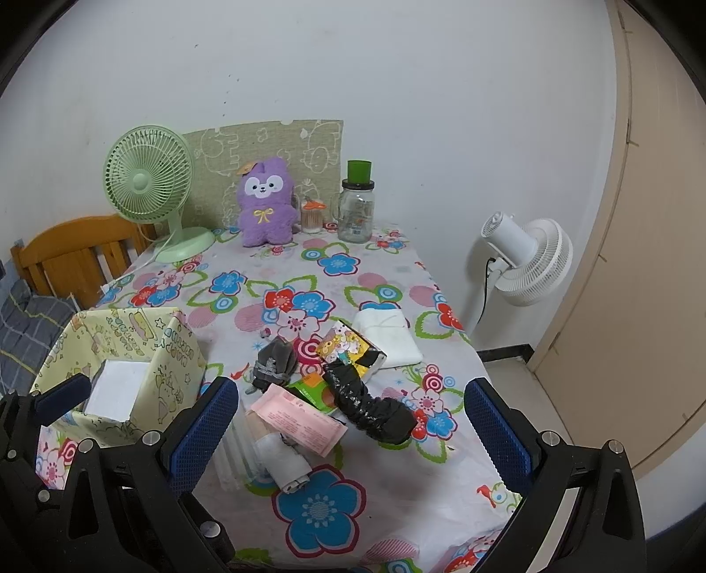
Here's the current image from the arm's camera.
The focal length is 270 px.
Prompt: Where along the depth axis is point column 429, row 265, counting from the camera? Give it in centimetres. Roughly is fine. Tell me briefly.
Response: In this image, the depth of point column 429, row 265 is roughly 85 cm.

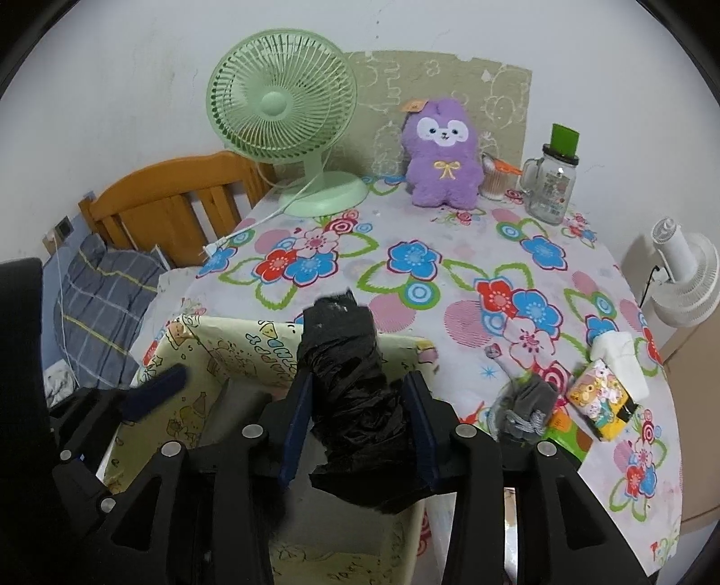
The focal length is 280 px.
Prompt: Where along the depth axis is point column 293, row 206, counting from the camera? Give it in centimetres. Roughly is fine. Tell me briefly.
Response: In this image, the depth of point column 293, row 206 is roughly 46 cm.

